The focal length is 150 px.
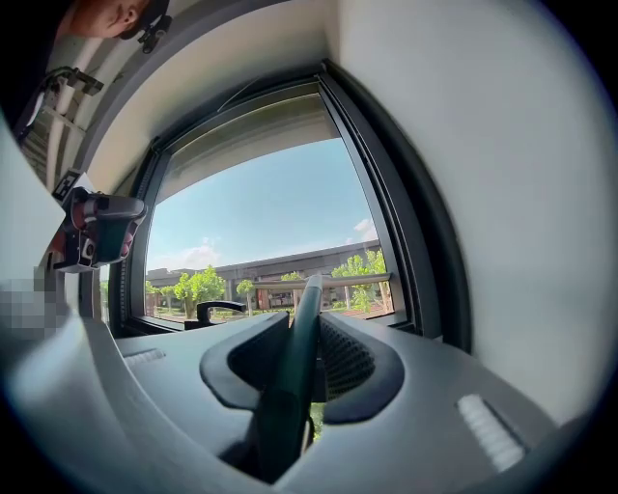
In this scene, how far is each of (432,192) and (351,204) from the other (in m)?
0.215

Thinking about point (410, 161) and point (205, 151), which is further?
point (205, 151)

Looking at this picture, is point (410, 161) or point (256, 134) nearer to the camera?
point (410, 161)

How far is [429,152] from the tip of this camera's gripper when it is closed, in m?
0.234

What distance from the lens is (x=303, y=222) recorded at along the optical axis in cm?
37.7

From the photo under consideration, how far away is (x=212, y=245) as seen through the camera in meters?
0.424

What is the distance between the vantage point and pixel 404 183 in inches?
7.44

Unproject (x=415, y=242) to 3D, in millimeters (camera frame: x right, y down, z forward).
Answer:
(142, -4, 170)

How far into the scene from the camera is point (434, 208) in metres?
0.153

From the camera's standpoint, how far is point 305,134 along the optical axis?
1.437 feet

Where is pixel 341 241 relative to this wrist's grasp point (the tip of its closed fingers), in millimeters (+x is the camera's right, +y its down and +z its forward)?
(85, -62, 240)

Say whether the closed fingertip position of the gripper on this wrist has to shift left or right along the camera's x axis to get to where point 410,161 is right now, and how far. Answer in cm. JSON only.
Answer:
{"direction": "right", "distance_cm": 15.5}

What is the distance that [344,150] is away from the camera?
390mm

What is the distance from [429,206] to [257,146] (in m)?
0.572

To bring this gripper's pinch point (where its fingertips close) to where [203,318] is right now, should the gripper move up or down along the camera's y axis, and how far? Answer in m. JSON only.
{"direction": "down", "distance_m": 0.103}

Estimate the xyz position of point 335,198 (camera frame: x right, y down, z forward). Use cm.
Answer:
(6.9, -12.4, 37.0)

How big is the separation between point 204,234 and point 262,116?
1.755 feet

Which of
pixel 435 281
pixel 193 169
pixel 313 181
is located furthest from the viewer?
pixel 193 169

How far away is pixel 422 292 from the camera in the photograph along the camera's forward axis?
0.530ft

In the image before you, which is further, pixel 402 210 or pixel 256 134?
pixel 256 134

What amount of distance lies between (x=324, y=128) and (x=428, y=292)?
546mm

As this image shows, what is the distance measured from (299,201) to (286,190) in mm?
58

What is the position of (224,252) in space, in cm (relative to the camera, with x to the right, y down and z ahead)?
(-25.7, 2.1, 41.1)

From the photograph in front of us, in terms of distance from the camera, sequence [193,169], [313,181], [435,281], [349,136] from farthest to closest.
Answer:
1. [193,169]
2. [313,181]
3. [349,136]
4. [435,281]

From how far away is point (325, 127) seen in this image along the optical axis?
42.5 centimetres

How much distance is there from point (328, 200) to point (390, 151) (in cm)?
19.5

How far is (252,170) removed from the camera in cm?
45.3
